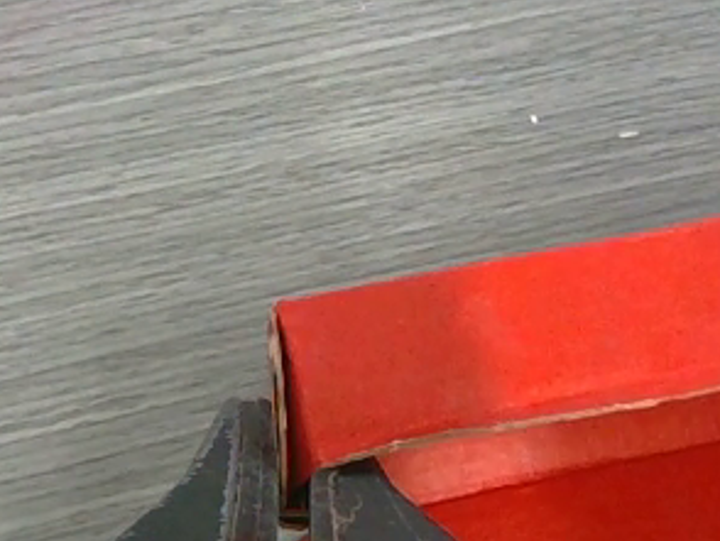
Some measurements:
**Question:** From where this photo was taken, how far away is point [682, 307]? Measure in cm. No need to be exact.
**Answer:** Looks like 12 centimetres.

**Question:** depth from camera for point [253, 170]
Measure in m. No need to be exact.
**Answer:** Point [253, 170] sits about 0.21 metres away.

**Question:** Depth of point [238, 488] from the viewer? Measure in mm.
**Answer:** That's 105 millimetres.

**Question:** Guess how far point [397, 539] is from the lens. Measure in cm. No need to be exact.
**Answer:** Point [397, 539] sits about 9 centimetres away.

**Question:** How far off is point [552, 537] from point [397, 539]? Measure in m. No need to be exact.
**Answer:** About 0.10 metres.

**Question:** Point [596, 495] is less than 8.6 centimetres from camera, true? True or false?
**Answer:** False.

